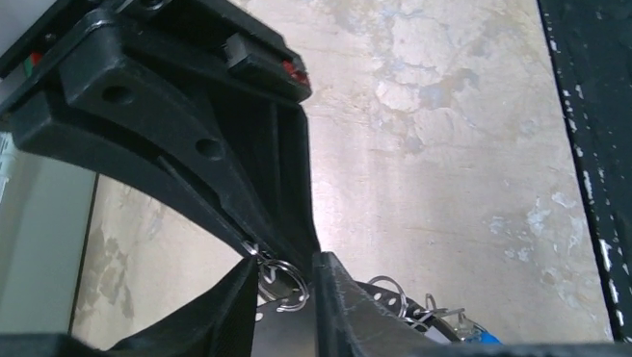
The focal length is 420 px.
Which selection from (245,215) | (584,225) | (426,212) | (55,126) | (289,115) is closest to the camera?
(55,126)

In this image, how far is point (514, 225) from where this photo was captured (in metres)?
0.27

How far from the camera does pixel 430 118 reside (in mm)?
330

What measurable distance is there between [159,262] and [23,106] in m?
0.28

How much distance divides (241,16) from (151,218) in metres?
0.31

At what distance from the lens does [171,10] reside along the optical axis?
119mm

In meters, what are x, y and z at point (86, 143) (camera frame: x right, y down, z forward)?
(-0.070, -0.011, 0.125)

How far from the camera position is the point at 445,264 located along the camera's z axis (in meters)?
0.28

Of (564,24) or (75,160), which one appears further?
(564,24)

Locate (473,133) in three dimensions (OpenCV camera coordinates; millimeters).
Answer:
(118, -34, 311)

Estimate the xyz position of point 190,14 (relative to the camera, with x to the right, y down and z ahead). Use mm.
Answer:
(-38, -49, 125)

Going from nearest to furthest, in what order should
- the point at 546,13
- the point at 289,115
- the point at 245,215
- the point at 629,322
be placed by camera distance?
the point at 245,215
the point at 289,115
the point at 629,322
the point at 546,13

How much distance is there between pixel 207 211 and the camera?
15.2 centimetres

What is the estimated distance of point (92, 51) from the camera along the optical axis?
10.6 cm

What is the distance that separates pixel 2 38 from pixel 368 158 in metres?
0.26

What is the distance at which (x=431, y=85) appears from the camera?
342mm

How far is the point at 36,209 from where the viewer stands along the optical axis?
0.37m

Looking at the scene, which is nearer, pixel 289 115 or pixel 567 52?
pixel 289 115

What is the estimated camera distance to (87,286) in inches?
15.84

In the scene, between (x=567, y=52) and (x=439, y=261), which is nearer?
(x=439, y=261)

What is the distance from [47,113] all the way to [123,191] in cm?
34.8

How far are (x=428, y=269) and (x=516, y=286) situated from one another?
56 mm

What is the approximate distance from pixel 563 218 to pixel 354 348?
0.25 meters
